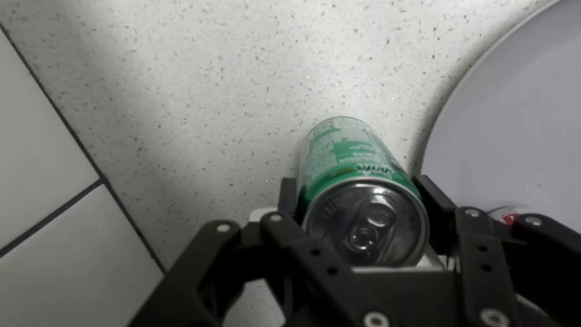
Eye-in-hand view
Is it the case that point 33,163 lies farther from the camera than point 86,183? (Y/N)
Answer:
N
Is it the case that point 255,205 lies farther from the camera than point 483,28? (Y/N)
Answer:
Y
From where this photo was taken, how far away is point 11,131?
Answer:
roughly 0.219 m
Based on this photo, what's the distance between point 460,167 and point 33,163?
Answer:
roughly 0.304 m
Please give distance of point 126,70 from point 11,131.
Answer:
roughly 0.083 m
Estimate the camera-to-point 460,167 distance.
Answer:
roughly 0.249 m
